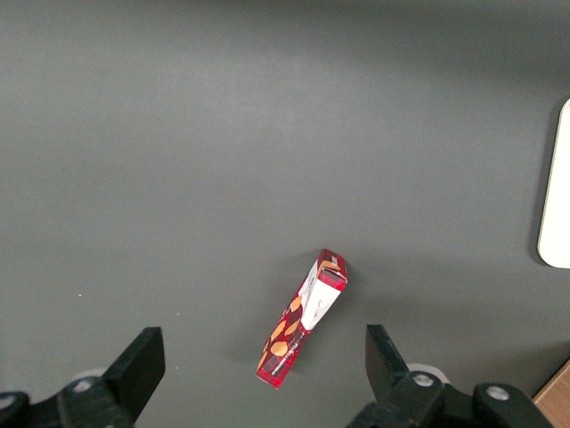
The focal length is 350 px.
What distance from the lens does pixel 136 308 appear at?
2.190 ft

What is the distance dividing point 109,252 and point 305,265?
1.223ft

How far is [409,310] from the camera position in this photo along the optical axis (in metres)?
0.593

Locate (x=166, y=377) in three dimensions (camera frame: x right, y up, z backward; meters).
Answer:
(-0.240, -0.316, -0.683)

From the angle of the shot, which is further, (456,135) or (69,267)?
(69,267)

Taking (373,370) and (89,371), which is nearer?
(373,370)

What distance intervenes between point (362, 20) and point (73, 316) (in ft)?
2.497

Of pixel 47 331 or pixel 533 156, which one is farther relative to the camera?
pixel 47 331

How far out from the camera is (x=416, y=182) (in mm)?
557

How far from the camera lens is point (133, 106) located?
60.1 cm

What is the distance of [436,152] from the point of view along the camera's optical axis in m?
0.546

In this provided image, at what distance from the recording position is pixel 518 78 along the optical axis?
513mm

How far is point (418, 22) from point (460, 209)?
0.296m

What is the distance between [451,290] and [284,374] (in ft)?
1.012

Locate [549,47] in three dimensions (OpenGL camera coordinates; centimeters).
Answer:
(38.2, 24.9, -50.2)

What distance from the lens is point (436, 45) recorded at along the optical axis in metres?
0.521

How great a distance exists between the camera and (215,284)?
2.088ft

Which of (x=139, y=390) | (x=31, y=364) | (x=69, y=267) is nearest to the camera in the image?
(x=139, y=390)

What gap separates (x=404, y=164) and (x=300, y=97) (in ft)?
0.657

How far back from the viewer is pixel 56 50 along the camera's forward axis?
601 mm

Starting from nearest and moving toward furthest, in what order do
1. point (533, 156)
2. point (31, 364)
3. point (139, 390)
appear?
1. point (139, 390)
2. point (533, 156)
3. point (31, 364)

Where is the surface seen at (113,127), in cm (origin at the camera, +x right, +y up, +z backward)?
(-31.1, 16.2, -61.3)

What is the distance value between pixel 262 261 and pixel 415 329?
292mm
